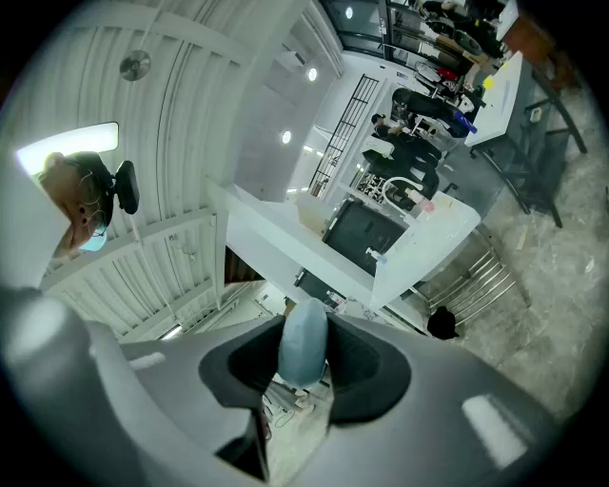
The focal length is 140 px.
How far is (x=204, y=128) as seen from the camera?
3.551 feet

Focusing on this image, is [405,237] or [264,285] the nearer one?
[405,237]

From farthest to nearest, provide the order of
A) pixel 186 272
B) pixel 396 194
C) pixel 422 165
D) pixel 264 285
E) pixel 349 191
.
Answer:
pixel 349 191 → pixel 264 285 → pixel 186 272 → pixel 396 194 → pixel 422 165

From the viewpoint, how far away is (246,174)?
194.01 inches

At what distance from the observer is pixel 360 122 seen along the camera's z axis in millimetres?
4534

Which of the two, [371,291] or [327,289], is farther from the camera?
[327,289]

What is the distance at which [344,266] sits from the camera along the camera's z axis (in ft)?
4.018

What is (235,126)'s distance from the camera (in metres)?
1.158

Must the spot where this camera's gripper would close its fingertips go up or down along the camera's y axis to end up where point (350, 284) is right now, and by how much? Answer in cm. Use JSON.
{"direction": "down", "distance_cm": 30.5}

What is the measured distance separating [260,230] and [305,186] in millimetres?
5936

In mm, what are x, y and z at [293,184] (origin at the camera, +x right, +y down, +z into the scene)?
(-526, -2970, 6924)

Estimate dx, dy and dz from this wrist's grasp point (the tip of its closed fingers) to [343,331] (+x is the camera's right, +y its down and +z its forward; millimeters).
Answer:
(32, 3, -26)

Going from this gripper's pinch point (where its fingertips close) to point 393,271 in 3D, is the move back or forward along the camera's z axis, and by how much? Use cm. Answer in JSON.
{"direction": "forward", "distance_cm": 67.8}

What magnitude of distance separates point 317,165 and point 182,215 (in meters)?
5.983

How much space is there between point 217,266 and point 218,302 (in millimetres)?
1293

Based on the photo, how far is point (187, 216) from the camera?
4.972ft

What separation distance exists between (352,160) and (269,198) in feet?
13.838

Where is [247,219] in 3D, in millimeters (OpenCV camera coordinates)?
(-583, -246, 1426)

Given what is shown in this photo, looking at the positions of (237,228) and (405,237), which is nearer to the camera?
(405,237)

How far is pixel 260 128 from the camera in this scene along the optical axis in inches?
158.39

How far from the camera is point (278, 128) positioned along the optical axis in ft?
14.948

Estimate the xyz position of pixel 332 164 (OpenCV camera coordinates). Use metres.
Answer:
(1.263, -3.494, 5.831)

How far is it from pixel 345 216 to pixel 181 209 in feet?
6.308

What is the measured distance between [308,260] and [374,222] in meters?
0.684

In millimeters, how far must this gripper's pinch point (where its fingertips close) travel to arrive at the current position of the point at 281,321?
17

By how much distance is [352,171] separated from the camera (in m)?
5.629

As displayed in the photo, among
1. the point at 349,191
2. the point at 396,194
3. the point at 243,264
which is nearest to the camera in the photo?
the point at 396,194
